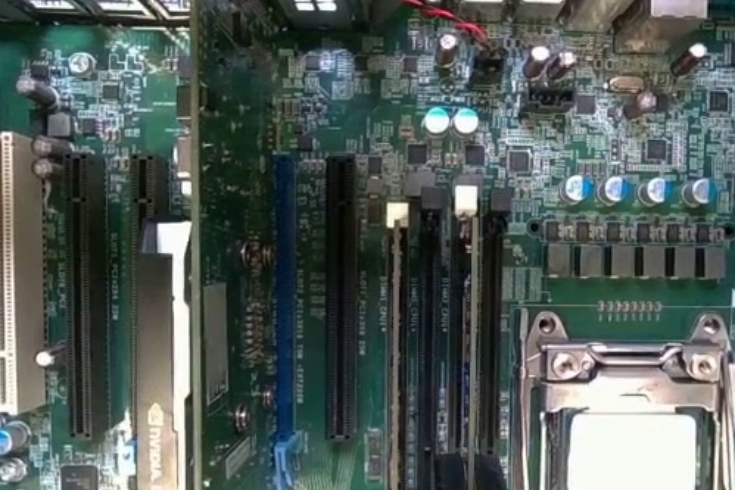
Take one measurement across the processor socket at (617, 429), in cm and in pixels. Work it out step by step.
Actual size ~ 7.3 cm
Opposite edges: (518, 428), (734, 432)
Apparent size = sqrt((734 - 518)**2 + (432 - 428)**2) = 216 px
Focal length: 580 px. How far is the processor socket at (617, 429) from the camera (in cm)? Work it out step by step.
Depth = focal length * actual size / apparent size = 580 * 7.3 / 216 = 19.6 cm
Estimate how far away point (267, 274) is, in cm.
16.8
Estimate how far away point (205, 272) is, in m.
0.123
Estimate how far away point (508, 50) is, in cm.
18.7
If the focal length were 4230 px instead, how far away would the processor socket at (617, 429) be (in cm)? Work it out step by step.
Depth = focal length * actual size / apparent size = 4230 * 7.3 / 216 = 143.0 cm
